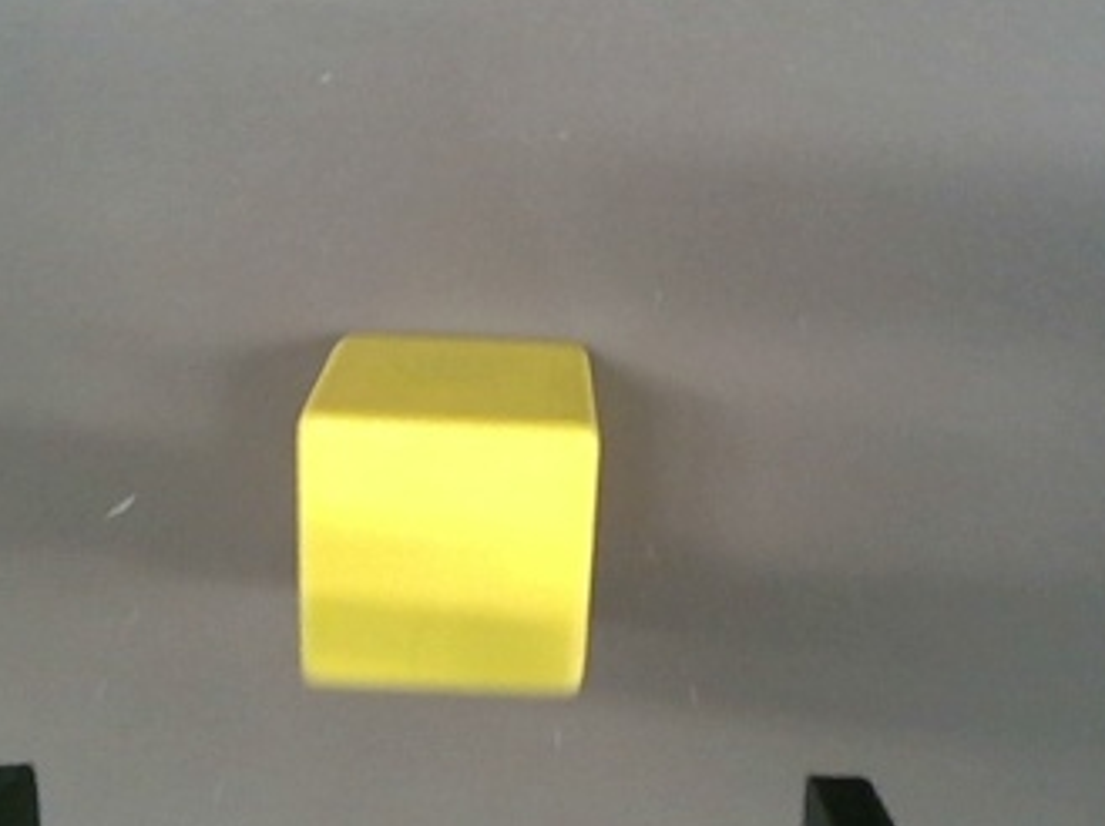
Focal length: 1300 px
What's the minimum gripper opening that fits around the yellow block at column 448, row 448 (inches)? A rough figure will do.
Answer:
The yellow block at column 448, row 448 is roughly 2 inches across.
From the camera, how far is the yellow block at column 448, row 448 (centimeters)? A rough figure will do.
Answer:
Relative to the camera, the yellow block at column 448, row 448 sits at a depth of 21 centimeters.
